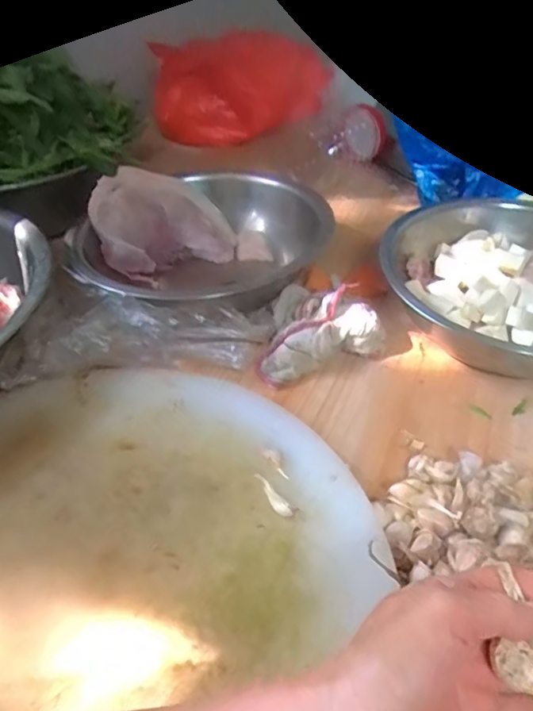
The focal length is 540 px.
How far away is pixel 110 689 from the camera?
0.315 meters

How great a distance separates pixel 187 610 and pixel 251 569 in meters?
0.048

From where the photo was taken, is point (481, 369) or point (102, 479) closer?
point (102, 479)

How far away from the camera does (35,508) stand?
0.398 metres

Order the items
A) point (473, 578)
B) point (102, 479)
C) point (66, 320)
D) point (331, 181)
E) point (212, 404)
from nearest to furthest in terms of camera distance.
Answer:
point (473, 578) < point (102, 479) < point (212, 404) < point (66, 320) < point (331, 181)

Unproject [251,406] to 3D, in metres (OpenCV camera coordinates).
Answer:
(-0.013, 0.044, 0.462)

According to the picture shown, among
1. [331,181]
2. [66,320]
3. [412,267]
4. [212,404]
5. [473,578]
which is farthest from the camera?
[331,181]

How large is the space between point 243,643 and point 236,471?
0.122m

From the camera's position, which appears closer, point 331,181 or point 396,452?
point 396,452

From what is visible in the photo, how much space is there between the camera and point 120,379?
1.593 ft

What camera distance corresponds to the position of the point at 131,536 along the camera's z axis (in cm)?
38.2

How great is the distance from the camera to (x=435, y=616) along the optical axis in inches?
9.44

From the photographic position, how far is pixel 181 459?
42.9 cm

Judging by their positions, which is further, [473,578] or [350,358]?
[350,358]

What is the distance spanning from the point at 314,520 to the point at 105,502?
0.508ft

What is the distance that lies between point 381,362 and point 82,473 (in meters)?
0.300

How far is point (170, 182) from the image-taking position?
0.643 m

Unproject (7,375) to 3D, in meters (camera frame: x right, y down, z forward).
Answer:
(-0.232, 0.018, 0.481)

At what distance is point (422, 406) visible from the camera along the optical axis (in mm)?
502

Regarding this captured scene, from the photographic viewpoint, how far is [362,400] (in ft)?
1.679

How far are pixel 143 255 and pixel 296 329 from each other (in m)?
0.224

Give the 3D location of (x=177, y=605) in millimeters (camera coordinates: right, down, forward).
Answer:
(-58, 162, 349)

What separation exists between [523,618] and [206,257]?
1.705ft
